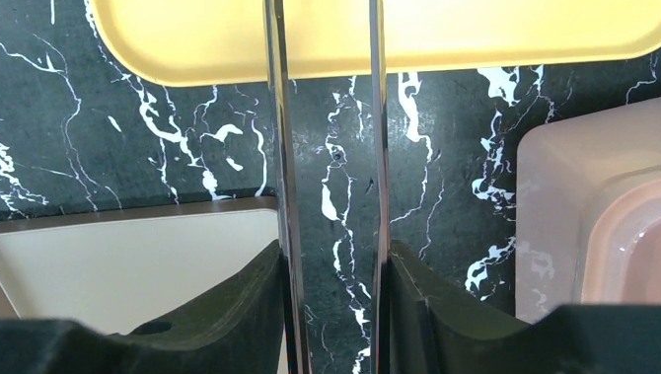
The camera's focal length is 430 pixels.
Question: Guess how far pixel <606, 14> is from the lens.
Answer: About 22.8 cm

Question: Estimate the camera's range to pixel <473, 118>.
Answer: About 25.5 cm

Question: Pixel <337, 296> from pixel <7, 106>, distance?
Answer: About 23.3 cm

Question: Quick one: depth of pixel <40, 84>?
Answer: About 23.1 cm

